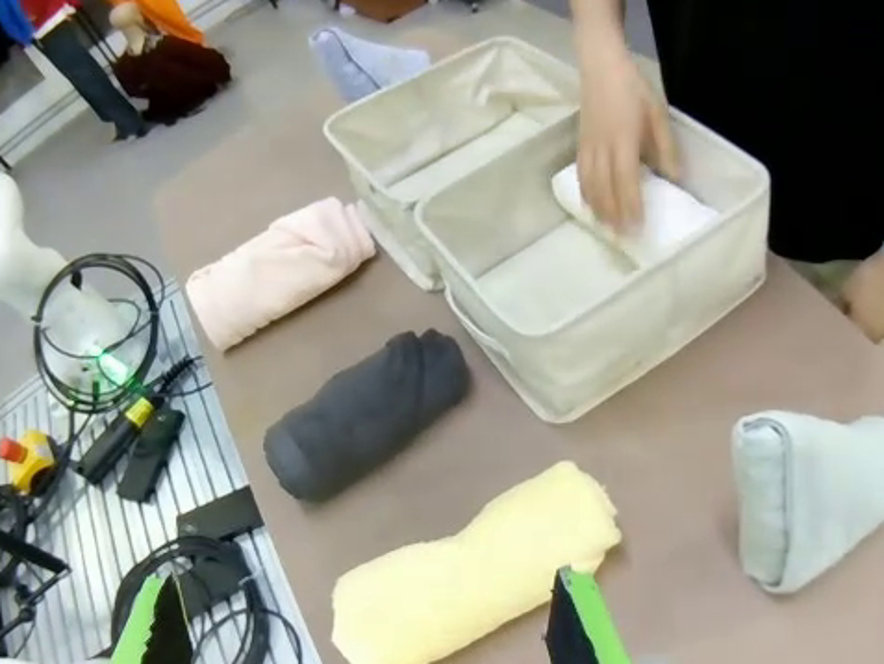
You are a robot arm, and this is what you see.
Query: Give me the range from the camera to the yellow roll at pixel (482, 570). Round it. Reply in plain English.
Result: Maybe 49 cm.
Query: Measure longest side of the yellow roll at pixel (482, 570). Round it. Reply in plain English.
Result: I'd say 24 cm.
